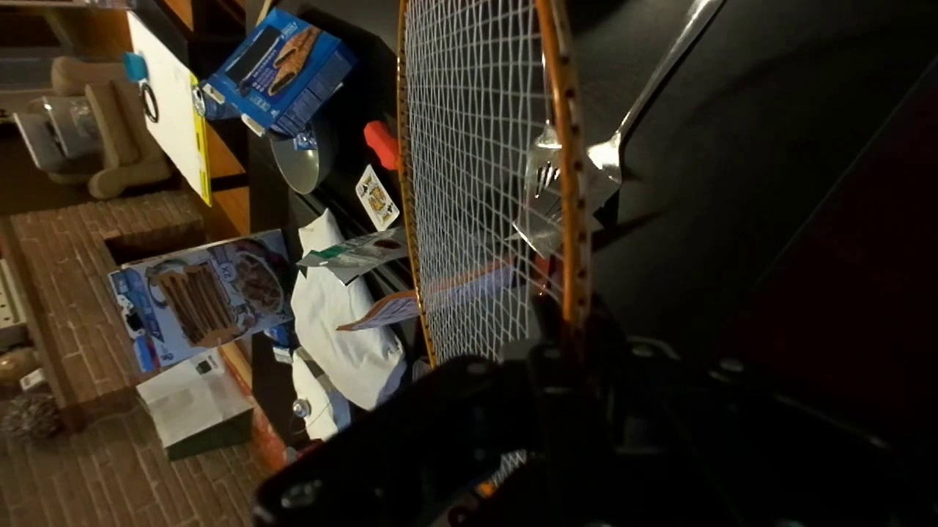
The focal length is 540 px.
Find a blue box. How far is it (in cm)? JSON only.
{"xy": [288, 66], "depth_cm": 76.4}
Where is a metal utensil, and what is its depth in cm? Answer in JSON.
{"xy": [604, 151], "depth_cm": 50.8}
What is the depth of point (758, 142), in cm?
41.1
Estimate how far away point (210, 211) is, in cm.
438.0
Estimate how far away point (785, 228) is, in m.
0.416
